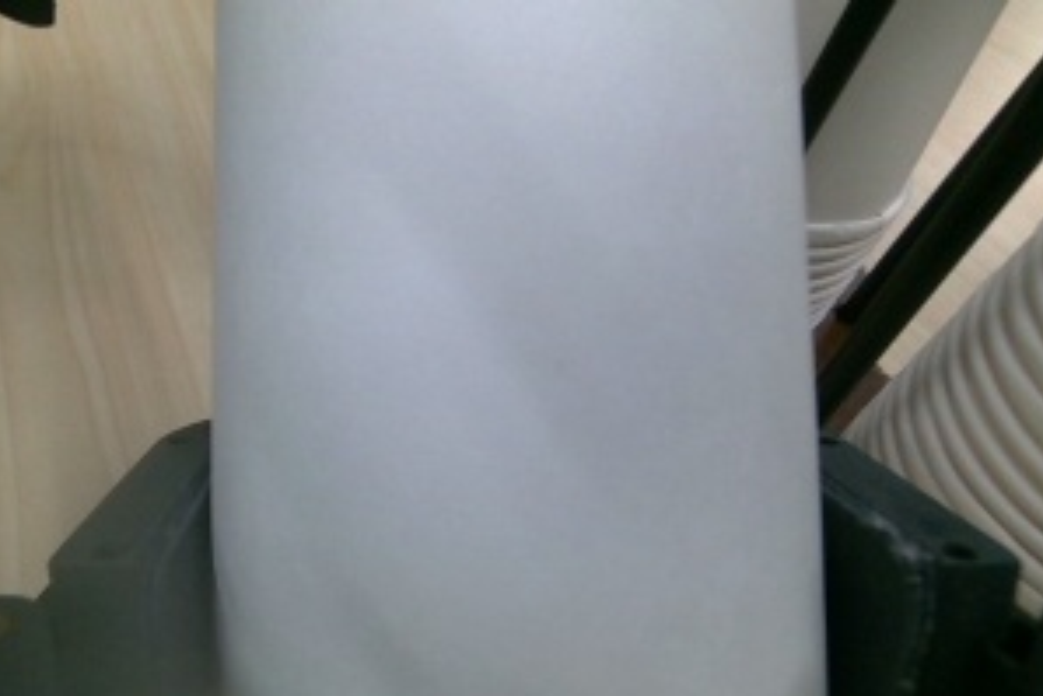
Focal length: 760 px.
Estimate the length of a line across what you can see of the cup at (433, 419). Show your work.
Actual size ~ 5.6 cm
Edges: (215, 419), (813, 419)
Size in pixels = 813 - 215 = 598 px
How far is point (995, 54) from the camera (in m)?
0.330
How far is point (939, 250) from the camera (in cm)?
11.2
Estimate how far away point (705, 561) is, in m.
0.064
